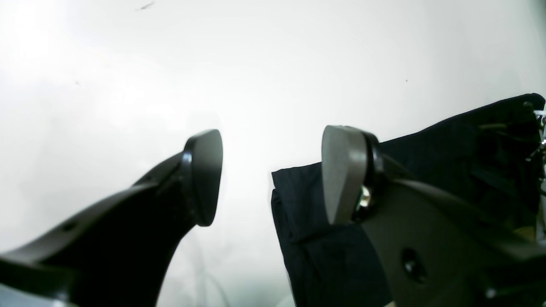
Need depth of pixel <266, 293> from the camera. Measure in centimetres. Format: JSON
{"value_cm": 26.6}
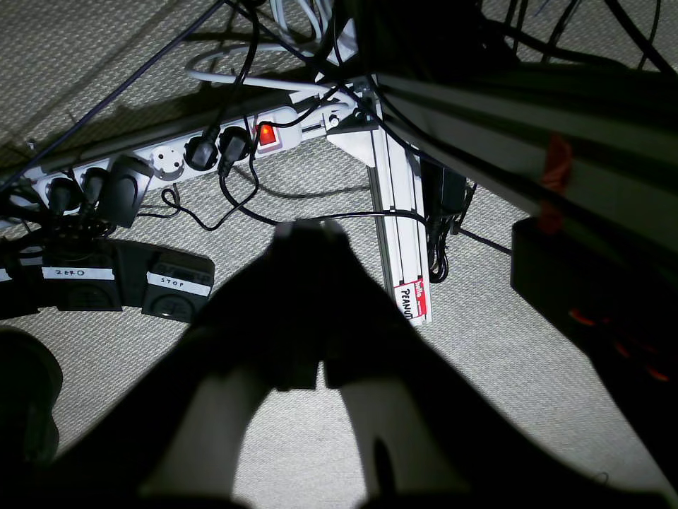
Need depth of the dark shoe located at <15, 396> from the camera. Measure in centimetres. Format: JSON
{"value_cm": 54.8}
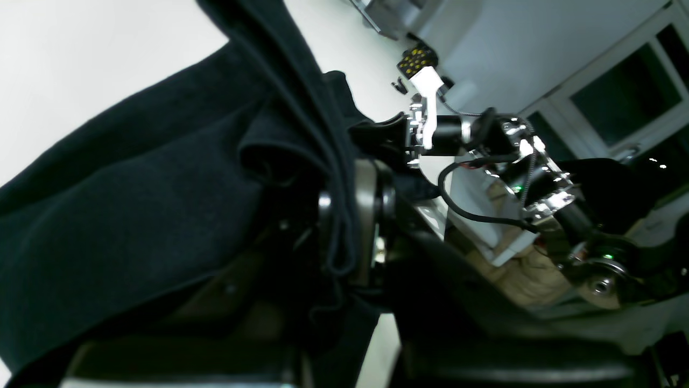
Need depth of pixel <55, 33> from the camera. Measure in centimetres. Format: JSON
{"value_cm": 20.6}
